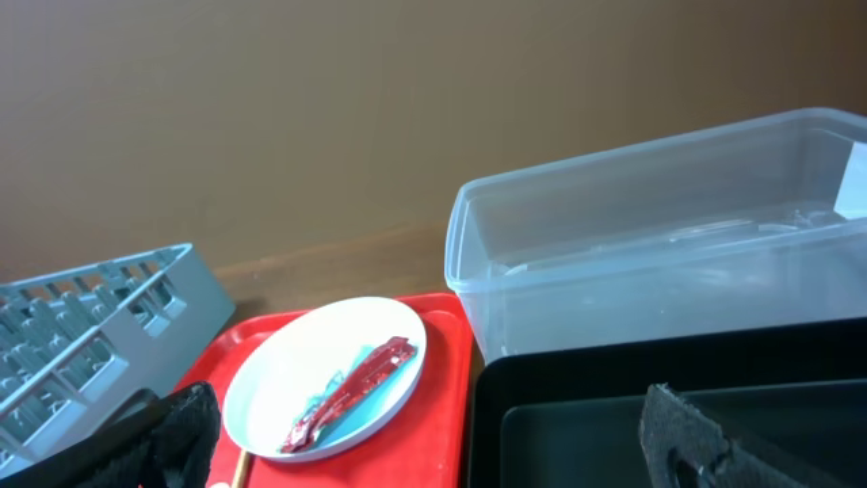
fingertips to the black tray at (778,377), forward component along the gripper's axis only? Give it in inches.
Close to 5.6 in.
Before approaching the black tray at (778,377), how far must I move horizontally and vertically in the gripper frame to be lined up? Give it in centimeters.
It's 21.7 cm to the right and 11.9 cm down in the gripper's frame.
